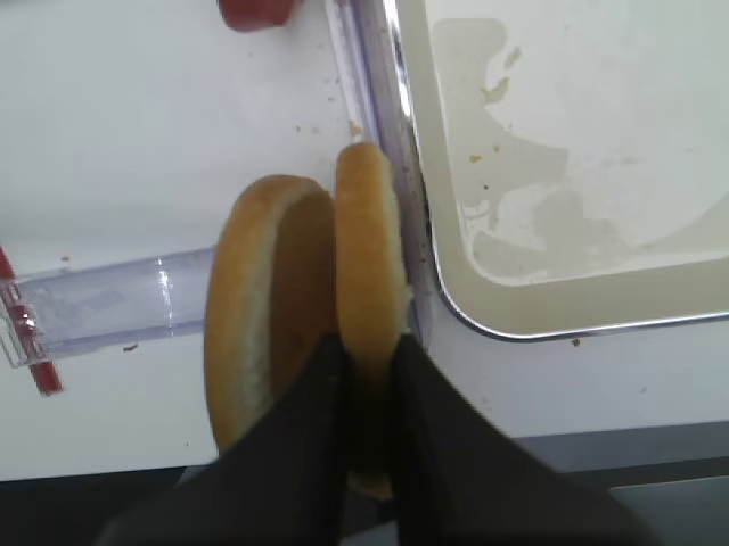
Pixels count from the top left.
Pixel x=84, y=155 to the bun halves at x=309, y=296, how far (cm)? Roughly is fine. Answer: 12
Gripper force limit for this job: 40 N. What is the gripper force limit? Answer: 40 N
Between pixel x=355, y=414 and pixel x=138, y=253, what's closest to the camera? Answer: pixel x=355, y=414
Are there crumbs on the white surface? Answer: Yes, a few small crumbs are scattered on it.
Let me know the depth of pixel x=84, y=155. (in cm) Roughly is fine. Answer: 22
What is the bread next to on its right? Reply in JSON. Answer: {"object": "bread", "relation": "next to", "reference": "shallow metal tray"}
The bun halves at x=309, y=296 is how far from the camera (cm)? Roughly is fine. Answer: 15
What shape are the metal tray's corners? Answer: The visible corner of the tray is rounded.
